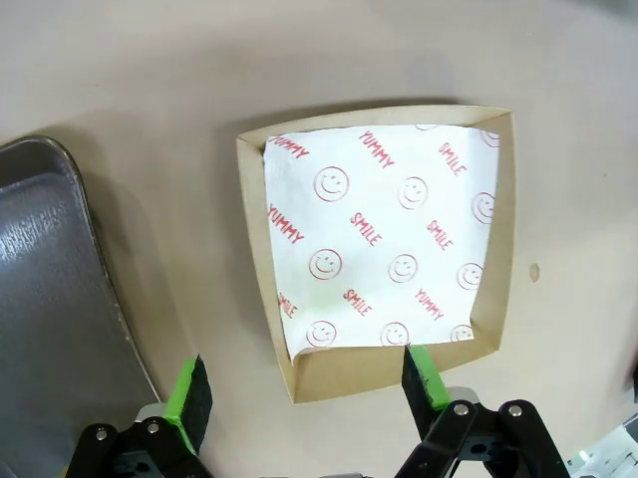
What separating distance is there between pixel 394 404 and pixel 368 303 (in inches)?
3.63

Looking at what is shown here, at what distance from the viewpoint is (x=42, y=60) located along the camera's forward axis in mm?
131

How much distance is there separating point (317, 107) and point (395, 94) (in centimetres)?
4.0

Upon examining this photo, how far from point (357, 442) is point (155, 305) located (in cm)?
18.0

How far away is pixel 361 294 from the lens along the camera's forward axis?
0.20 metres

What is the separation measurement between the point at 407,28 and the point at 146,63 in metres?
0.13

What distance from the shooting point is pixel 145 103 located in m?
0.15

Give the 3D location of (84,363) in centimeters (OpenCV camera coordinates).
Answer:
(-14.9, 7.7, 18.7)

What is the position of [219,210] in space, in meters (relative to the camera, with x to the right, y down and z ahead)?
(-0.049, -0.017, 0.175)

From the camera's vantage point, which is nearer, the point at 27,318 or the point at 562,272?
the point at 27,318

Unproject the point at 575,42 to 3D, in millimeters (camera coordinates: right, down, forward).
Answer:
(173, -135, 169)

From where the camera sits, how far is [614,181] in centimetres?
20.8

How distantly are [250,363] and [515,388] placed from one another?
22.3cm

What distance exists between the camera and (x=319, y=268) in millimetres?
192

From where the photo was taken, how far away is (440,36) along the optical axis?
0.527 feet

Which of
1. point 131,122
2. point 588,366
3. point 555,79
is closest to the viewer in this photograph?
point 131,122

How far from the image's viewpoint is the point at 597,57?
0.572ft

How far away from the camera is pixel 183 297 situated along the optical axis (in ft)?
0.61

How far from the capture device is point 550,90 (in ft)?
0.58

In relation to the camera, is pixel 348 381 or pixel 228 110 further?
pixel 348 381

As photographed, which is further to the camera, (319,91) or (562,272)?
(562,272)

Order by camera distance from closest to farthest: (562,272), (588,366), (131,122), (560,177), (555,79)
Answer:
(131,122)
(555,79)
(560,177)
(562,272)
(588,366)

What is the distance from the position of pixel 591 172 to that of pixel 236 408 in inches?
11.67
